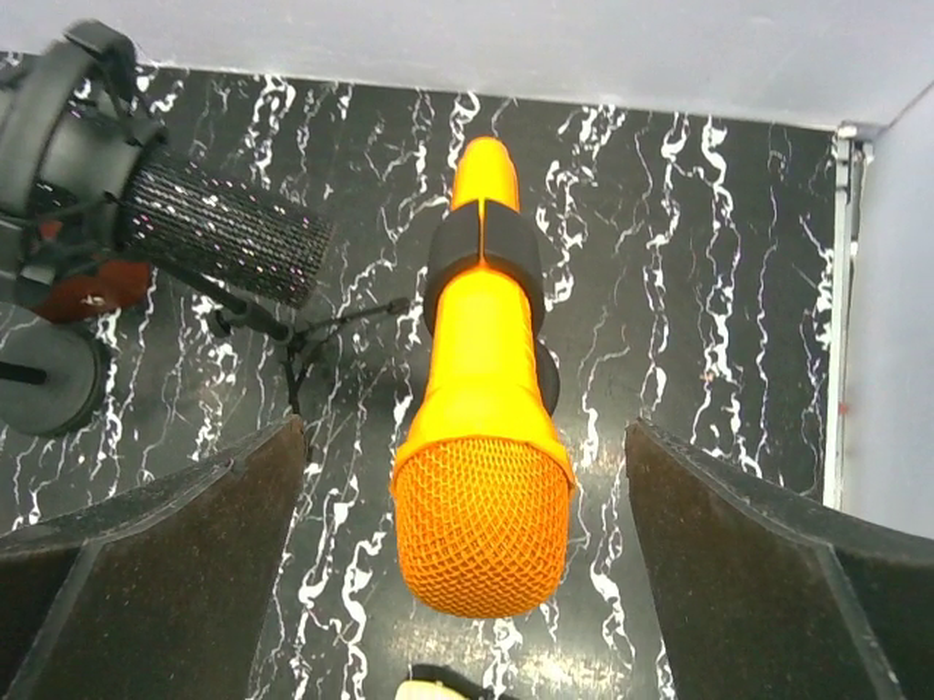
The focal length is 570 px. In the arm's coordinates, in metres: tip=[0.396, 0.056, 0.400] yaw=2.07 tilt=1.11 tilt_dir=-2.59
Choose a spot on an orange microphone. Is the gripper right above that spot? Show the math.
Orange microphone: at (482, 474)
Where the gripper would land: (462, 431)
Gap right in the image ≈ 0.006 m
Gap up in the image ≈ -0.011 m
Image right, in the arm's axes = (cos(yaw), sin(yaw)) = (cos(2.07), sin(2.07)) = (-0.479, 0.878)
Image up, in the arm's axes = (-sin(yaw), cos(yaw)) = (-0.878, -0.479)
Move = gap right × image right + gap up × image up = 0.006 × (-0.479, 0.878) + (-0.011) × (-0.878, -0.479) = (0.007, 0.011) m
Goal = tip + move = (0.396, 0.056) + (0.007, 0.011) = (0.403, 0.067) m
Length of the move = √(0.007² + 0.011²) = 0.013 m
Lined up (within 0.02 m)? 0.013 < 0.02, so yes
